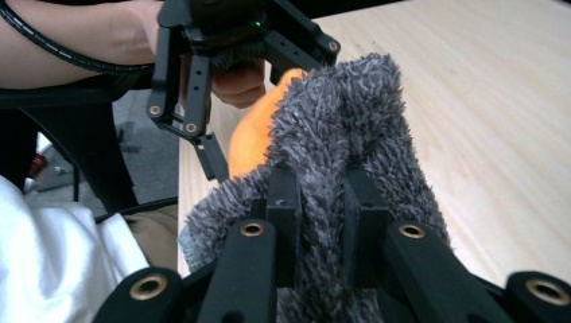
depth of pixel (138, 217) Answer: 0.374m
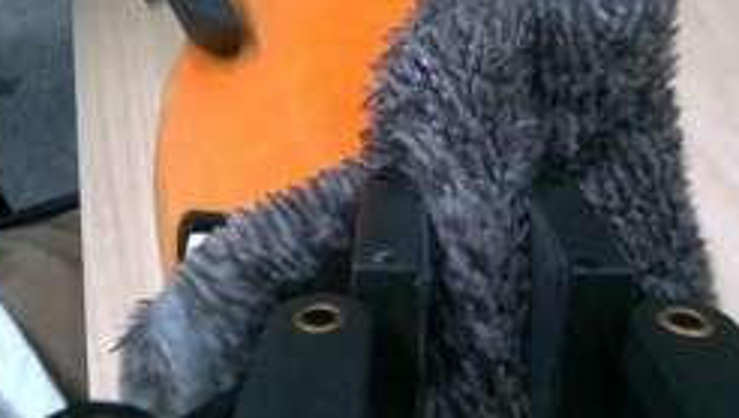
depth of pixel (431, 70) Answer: 0.081m
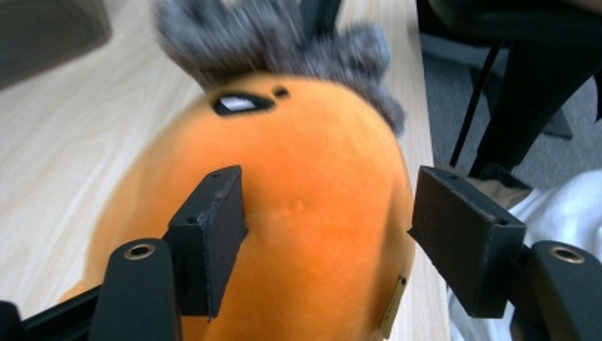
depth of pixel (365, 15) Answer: 0.349m
